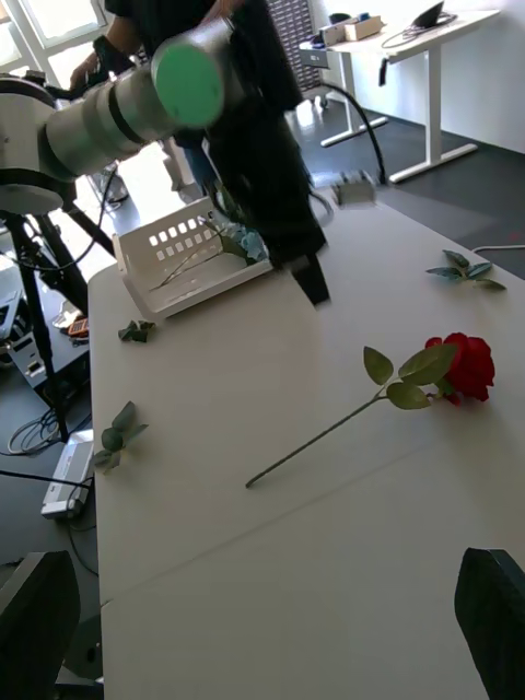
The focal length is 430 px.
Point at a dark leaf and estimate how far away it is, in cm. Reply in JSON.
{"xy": [377, 368], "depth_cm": 54.0}
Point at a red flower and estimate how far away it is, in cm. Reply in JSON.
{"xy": [473, 365], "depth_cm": 50.7}
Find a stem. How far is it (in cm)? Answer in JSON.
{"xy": [376, 397], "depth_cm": 57.1}
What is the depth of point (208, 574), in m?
0.474
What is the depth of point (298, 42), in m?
3.731
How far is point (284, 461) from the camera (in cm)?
55.5
